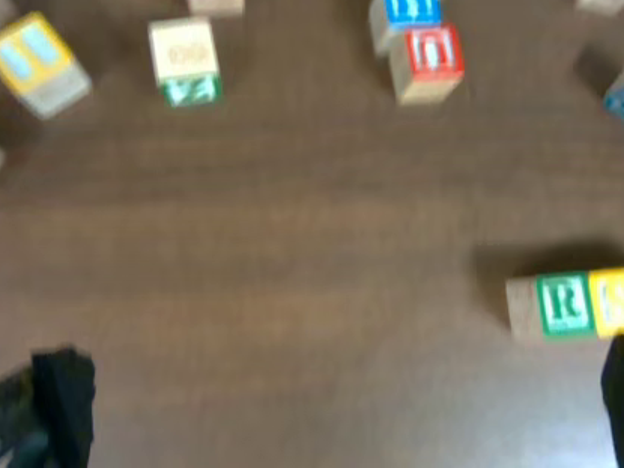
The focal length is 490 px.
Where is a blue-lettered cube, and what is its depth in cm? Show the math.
Pixel: (403, 9)
Edge pixels: (370, 15), (441, 15)
Size in the image = 441 - 370 = 71 px
Physical size ≈ 4.0 cm
Distance = focal length * physical size / size in the image = 490 * 4.0 / 71 = 27.6 cm
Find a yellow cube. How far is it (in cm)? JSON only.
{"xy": [618, 297], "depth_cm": 25.3}
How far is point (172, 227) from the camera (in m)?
0.253
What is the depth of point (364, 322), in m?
0.259
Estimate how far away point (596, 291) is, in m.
0.252
